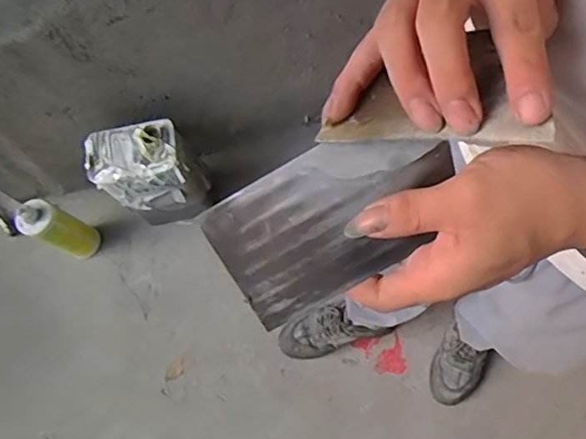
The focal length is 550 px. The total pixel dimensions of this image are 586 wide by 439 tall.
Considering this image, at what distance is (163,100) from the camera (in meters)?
1.217

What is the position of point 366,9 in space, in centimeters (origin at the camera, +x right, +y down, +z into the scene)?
(15.0, -42.2, 110.8)

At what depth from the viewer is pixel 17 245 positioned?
1417mm

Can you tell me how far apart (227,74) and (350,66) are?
98.5cm

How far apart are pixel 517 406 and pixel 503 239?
1.032 m

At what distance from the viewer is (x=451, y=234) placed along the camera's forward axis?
0.257m

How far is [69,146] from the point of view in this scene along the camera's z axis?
129.9 centimetres

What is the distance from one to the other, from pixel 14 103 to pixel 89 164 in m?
0.168

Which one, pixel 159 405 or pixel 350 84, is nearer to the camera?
pixel 350 84

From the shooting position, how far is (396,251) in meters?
0.287

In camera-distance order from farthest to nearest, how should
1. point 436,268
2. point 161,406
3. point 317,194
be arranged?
1. point 161,406
2. point 317,194
3. point 436,268

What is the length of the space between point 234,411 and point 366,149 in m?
1.055

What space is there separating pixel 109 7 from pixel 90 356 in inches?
29.90

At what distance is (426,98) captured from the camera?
0.239 m

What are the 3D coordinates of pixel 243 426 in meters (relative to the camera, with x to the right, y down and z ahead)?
(-0.103, 0.449, 1.211)

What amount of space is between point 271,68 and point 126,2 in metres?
0.333

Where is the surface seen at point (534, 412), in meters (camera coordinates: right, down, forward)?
(0.507, 0.406, 1.100)

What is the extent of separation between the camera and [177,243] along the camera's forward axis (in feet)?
4.473

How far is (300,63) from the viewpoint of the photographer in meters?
1.211

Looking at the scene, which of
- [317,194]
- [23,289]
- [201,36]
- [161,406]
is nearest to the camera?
[317,194]

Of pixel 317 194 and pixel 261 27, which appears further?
pixel 261 27

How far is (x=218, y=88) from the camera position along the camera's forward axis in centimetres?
124.8
